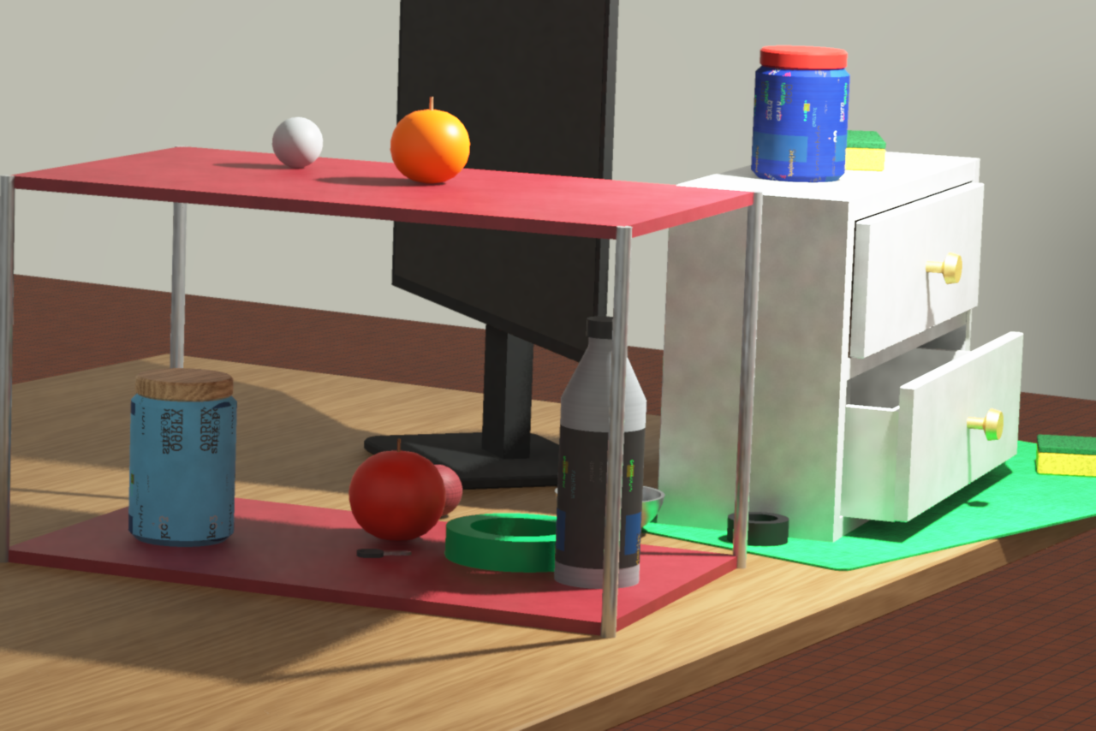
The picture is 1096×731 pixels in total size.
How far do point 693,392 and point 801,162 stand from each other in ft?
0.716

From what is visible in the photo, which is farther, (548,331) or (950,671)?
(950,671)

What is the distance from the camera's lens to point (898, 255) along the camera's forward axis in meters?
3.292

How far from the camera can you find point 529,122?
3398 millimetres

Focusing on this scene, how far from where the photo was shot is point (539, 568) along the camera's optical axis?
3.027 m

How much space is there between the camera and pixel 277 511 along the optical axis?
323.0 cm

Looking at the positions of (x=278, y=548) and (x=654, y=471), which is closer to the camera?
(x=278, y=548)

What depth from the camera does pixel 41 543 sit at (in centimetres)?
306.9

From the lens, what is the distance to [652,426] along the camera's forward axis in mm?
3762

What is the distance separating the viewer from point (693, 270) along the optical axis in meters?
3.236

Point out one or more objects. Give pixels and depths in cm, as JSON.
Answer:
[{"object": "ball", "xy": [297, 142], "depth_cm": 310.2}]

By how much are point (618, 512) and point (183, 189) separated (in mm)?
413

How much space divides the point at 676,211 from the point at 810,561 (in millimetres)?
368

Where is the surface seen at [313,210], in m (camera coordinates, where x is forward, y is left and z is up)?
(2.904, 0.172, 0.114)

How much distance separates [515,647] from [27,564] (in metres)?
0.438

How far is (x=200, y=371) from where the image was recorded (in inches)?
122.41

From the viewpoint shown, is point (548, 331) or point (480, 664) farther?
point (548, 331)

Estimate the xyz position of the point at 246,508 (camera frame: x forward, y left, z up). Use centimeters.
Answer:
(323.9, 24.7, -11.7)
